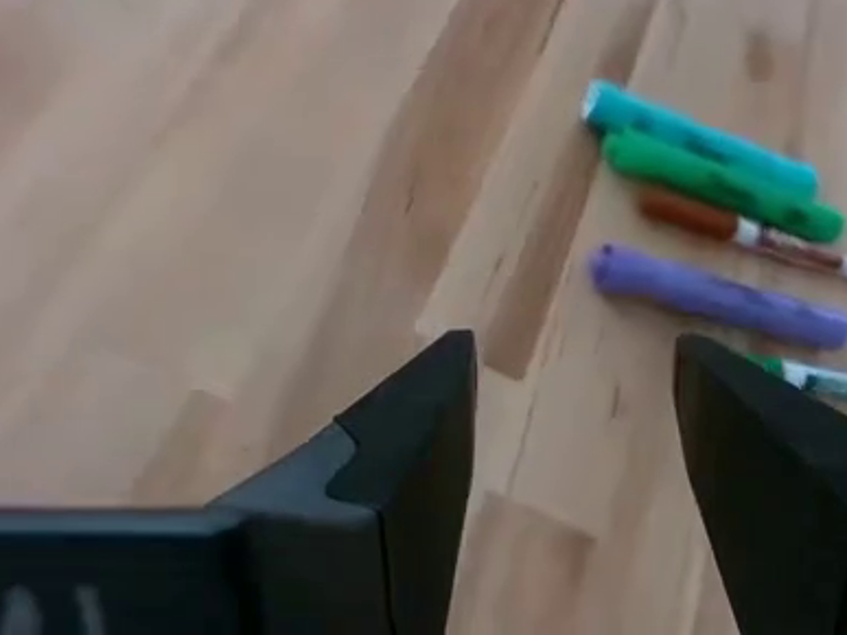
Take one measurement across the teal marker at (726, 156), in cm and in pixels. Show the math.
True size ≈ 12.1 cm
Edge pixels: (584, 98), (815, 193)
Size in pixels = √((815 − 584)² + (193 − 98)²) = 250 px
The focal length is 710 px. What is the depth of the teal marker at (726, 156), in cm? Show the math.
Distance from the camera = focal length × true size ÷ size in pixels = 710 × 12.1 ÷ 250 = 34.4 cm
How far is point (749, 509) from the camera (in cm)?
8.1
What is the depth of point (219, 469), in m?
0.216
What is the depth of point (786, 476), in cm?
7.2
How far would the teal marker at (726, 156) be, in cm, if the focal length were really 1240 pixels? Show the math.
Distance from the camera = focal length × true size ÷ size in pixels = 1240 × 12.1 ÷ 250 = 60.0 cm
